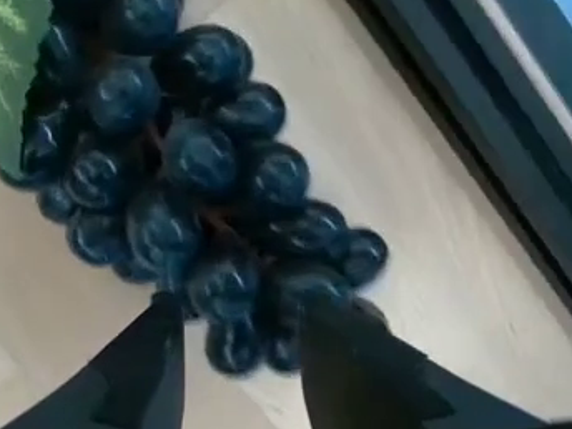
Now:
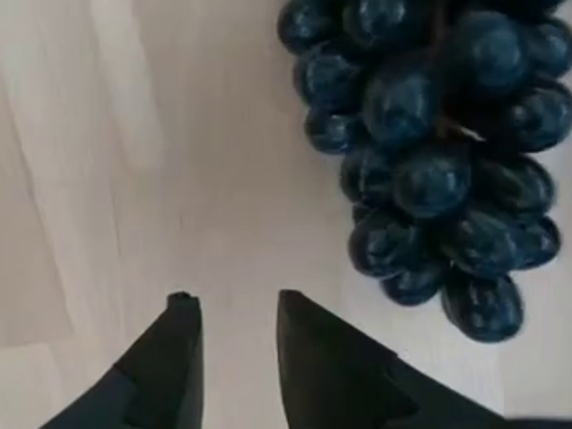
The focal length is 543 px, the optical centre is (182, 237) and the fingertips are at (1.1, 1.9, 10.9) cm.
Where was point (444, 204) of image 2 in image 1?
[246, 297]
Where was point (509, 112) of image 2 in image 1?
[252, 184]
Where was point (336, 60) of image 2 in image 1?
[98, 220]
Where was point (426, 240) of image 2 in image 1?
[261, 324]
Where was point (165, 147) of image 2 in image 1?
[7, 349]
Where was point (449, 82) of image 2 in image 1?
[189, 193]
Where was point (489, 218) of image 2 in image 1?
[301, 277]
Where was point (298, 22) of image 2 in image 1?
[58, 198]
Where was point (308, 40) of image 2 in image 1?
[68, 211]
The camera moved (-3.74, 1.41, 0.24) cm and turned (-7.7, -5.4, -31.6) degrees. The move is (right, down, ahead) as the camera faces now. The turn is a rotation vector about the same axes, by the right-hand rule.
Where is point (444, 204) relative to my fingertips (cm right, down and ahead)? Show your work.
In image 1: (246, 297)
Lens distortion: small
Without the rotation = (246, 297) rotated by (7.7, 5.4, 31.6) degrees = (274, 266)
Parallax in x = 274 - 444 = -170 px
Pixels from centre = 274 - 182 = 92 px
Depth = (focal length * move right - pixels from centre * move ahead) / parallax = (543 * (-3.74) - 92 * 0.24) / (-170) = (-2030.82 - 22.08) / (-170) = -2052.9 / (-170) = 12.1 cm
Right of the camera = (x - centre x) * depth / focal length = (444 - 182) * 12.1 / 543 = 5.8 cm
Down from the camera = (y - centre y) * depth / focal length = (204 - 237) * 12.1 / 543 = -0.7 cm
Offset = (right, down, depth) - fingertips = (5.8, -0.7, 12.1) - (1.1, 1.9, 10.9) = (4.7, -2.6, 1.2) cm
Would closing now pinch that exact spot? no
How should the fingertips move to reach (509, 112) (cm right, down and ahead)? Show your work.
In image 1: (252, 184)
Lens distortion: small
Without the rotation = (252, 184) rotated by (7.7, 5.4, 31.6) degrees = (342, 172)
Parallax in x = 342 - 509 = -167 px
Pixels from centre = 342 - 182 = 160 px
Depth = (focal length * move right - pixels from centre * move ahead) / parallax = (543 * (-3.74) - 160 * 0.24) / (-167) = (-2030.82 - 38.4) / (-167) = -2069.22 / (-167) = 12.4 cm
Right of the camera = (x - centre x) * depth / focal length = (509 - 182) * 12.4 / 543 = 7.5 cm
Down from the camera = (y - centre y) * depth / focal length = (112 - 237) * 12.4 / 543 = -2.9 cm
Offset = (right, down, depth) - fingertips = (7.5, -2.9, 12.4) - (1.1, 1.9, 10.9) = (6.4, -4.8, 1.5) cm
Would closing now pinch that exact spot? no
